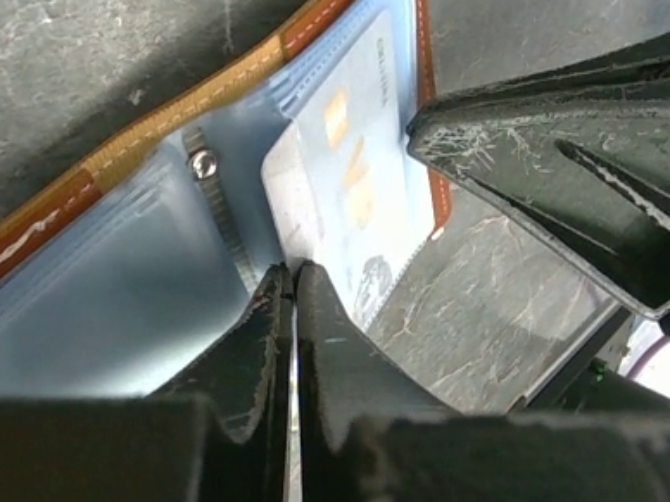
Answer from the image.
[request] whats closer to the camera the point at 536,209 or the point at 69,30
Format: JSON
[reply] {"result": "point at 69,30"}
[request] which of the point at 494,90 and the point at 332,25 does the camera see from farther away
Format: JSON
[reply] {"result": "point at 494,90"}
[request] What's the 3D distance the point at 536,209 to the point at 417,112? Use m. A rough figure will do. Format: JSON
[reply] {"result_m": 0.04}
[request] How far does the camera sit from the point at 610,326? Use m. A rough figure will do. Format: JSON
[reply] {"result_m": 0.49}
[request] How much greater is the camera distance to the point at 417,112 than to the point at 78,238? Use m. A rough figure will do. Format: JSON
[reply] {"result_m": 0.07}
